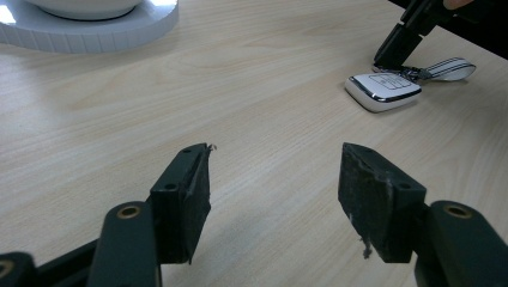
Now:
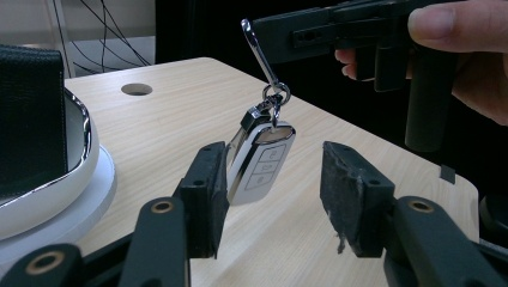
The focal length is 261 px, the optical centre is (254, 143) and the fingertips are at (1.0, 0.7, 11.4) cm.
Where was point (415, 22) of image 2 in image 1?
out of view
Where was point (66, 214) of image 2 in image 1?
[125, 19]
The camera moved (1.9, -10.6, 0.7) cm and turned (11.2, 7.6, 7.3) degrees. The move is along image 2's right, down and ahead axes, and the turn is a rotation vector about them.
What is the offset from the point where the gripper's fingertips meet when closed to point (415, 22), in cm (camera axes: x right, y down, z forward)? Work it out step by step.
Same point in image 1: out of view, so can't triangulate
Estimated depth ≈ 12.0 cm
Right of the camera ≈ 7.5 cm
Down from the camera ≈ -5.7 cm
From the fingertips = (right, down, depth) - fingertips = (7.5, -5.7, 12.0) - (1.0, 0.7, 11.4) = (6.5, -6.4, 0.6) cm
Is that point where the fingertips would close? no
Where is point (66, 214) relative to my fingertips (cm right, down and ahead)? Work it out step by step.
Same point in image 1: (125, 19)
Lens distortion: small
With the camera's turn undone = (125, 19) rotated by (-11.2, -7.6, -7.3) degrees = (77, 89)
Disparity in y = 89 - 214 = -125 px
Pixels from centre = 89 - 143 = -54 px
Depth = (focal length * move down - pixels from centre * move ahead) / disparity = (261 * (-10.6) - (-54) * 0.7) / (-125) = (-2766.6 - (-37.8)) / (-125) = -2728.8 / (-125) = 21.8 cm
Right of the camera ≈ -15.9 cm
Down from the camera ≈ 6.0 cm
From the fingertips = (right, down, depth) - fingertips = (-15.9, 6.0, 21.8) - (1.0, 0.7, 11.4) = (-16.9, 5.3, 10.4) cm
Is that point where the fingertips would close? no
